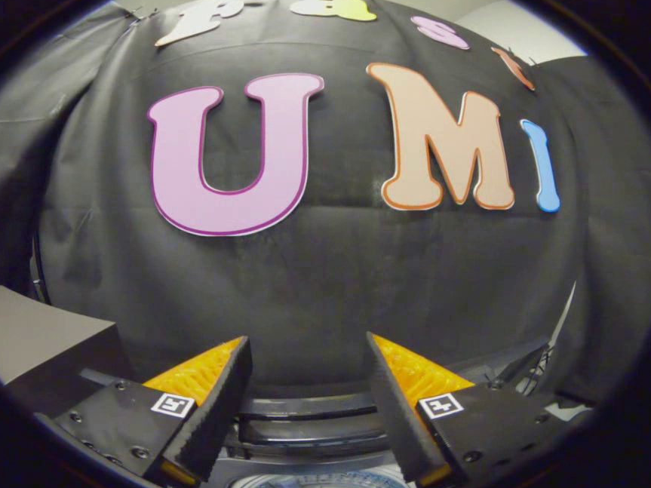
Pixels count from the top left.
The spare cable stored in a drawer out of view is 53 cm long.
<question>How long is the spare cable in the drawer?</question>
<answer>53 cm</answer>
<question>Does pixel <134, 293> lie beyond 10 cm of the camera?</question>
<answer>yep</answer>
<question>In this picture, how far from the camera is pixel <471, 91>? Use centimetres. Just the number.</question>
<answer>28.2</answer>
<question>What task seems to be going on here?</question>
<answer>No clear task; the open gripper just faces a letter display</answer>
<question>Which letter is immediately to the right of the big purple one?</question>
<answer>The orange-brown M</answer>
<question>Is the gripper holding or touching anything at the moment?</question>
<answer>No, its jaws are open and nothing is between them.</answer>
